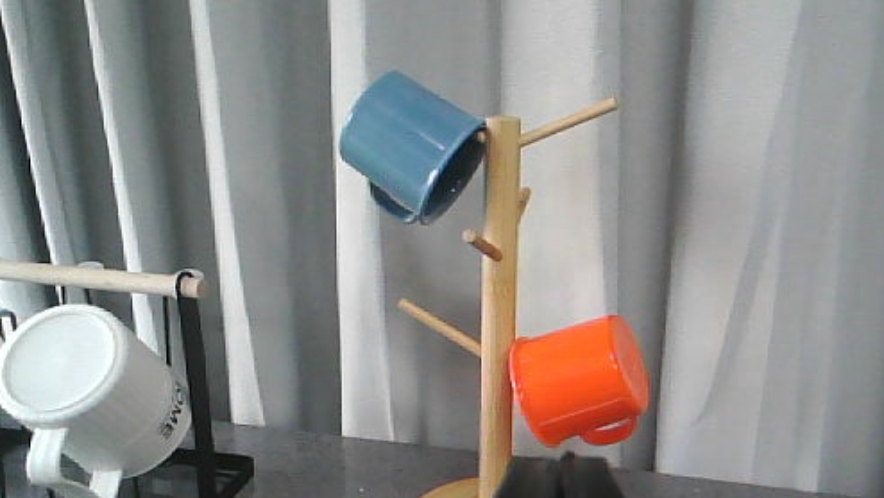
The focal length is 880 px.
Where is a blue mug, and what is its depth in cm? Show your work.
Location: (419, 151)
Edges: (349, 116), (465, 184)
Size in the image = √((465 - 349)² + (184 - 116)²) = 134 px
True size ≈ 8.2 cm
Depth = focal length · true size / size in the image = 880 · 8.2 / 134 = 53.9 cm
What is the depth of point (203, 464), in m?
0.622
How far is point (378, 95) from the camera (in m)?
0.530
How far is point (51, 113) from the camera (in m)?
0.717
